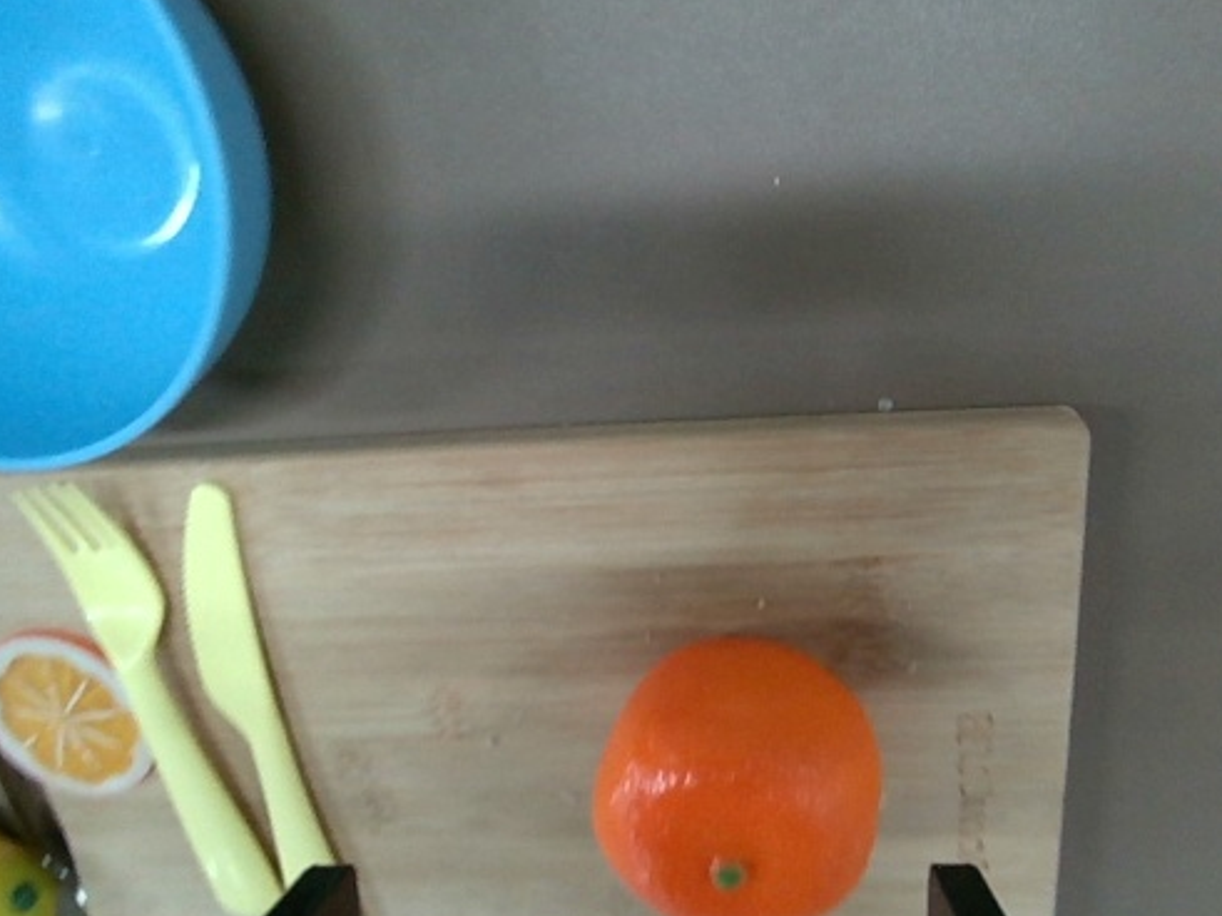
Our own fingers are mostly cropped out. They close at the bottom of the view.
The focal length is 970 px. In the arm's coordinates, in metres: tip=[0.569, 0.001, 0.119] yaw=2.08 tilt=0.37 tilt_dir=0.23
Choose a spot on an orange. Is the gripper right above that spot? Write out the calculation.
Orange: pixel (740, 770)
Spot straight below the gripper: (708, 581)
Error right in the picture ≈ 0.012 m
Error up in the picture ≈ -0.019 m
Picture right, in the arm's axes = (cos(yaw), sin(yaw)) = (cos(2.08), sin(2.08)) = (-0.487, 0.873)
Picture up, in the arm's axes = (-sin(yaw), cos(yaw)) = (-0.873, -0.487)
Move = error right × picture right + error up × picture up = 0.012 × (-0.487, 0.873) + (-0.019) × (-0.873, -0.487) = (0.011, 0.020) m
New position = tip + move = (0.569, 0.001) + (0.011, 0.020) = (0.580, 0.021) m
Distance to move = √(0.011² + 0.020²) = 0.023 m
Lined up (within 0.02 m)? 0.023 ≥ 0.02, so no
